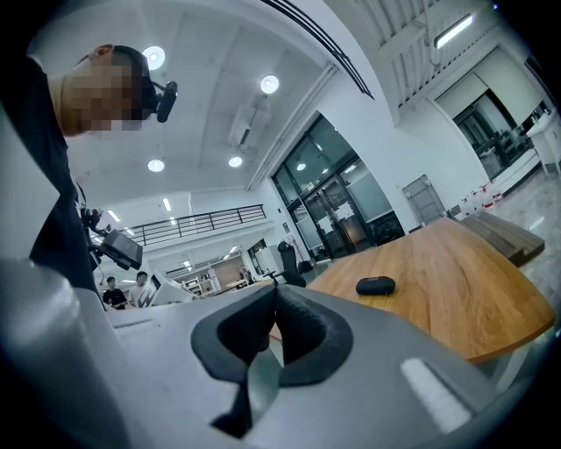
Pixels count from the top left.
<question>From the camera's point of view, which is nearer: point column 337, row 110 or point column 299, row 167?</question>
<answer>point column 337, row 110</answer>
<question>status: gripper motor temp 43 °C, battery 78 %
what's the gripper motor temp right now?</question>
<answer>The gripper motor is at 43 °C.</answer>
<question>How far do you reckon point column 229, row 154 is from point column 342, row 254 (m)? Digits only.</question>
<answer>5.70</answer>
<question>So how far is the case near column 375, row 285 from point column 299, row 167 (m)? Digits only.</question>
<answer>4.86</answer>
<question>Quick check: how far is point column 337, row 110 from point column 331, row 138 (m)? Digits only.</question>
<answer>0.88</answer>
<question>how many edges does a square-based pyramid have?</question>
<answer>eight edges</answer>
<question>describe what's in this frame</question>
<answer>A fisheye view past a gripper's dark jaws shows a bright, high-ceilinged workspace with a wooden table, a person in dark clothing at the left and others seated in the background.</answer>
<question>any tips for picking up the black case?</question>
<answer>Grip it gently across its narrower side and lift it straight up so it doesn't slide on the wood.</answer>
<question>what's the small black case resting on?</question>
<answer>the wooden table</answer>
